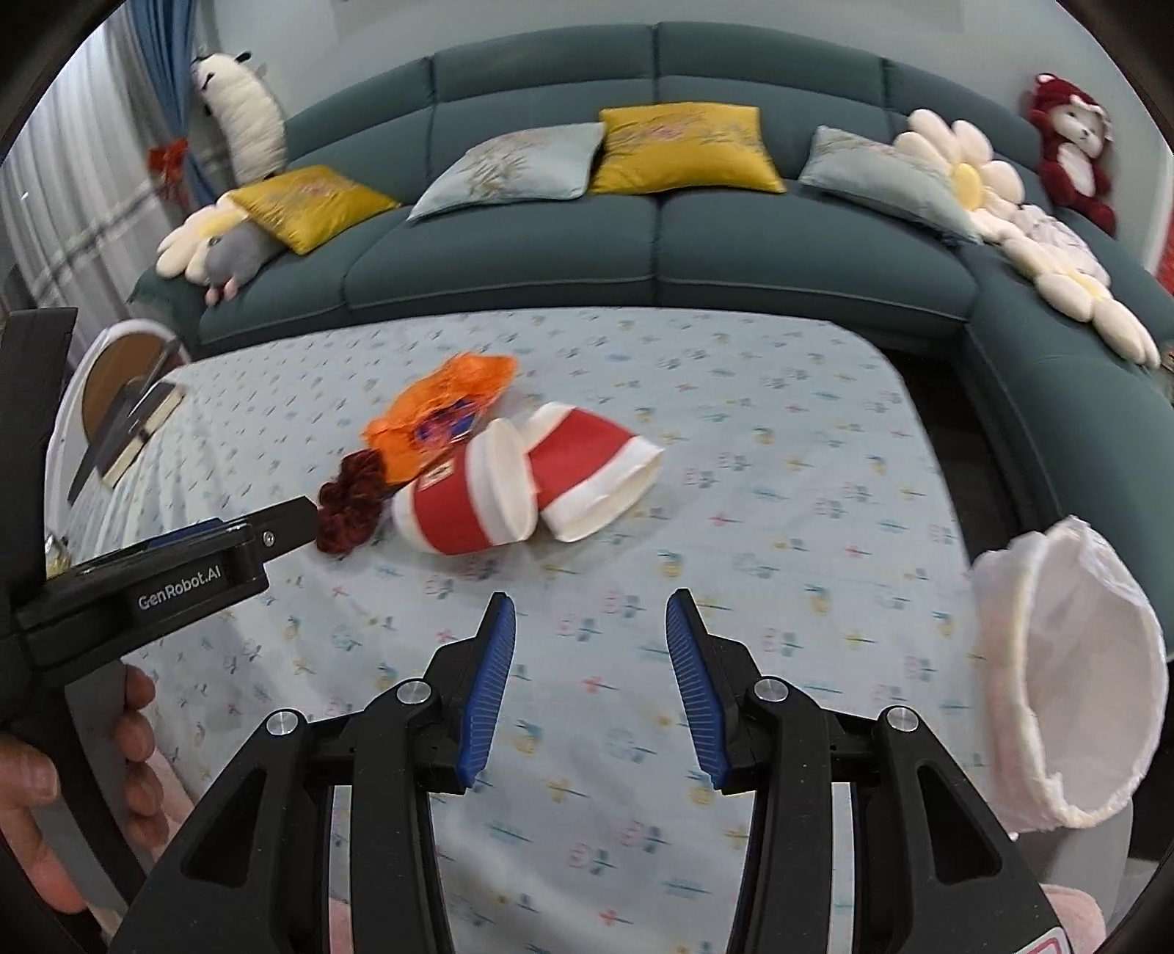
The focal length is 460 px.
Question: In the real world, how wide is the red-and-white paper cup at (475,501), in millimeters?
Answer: Around 61 mm across.

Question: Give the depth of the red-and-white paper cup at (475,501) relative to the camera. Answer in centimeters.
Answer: 26.0 cm or so.

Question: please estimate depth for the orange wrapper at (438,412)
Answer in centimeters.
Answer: 37.6 cm.

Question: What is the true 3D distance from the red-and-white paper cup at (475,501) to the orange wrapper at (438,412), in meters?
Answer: I get 0.153 m.

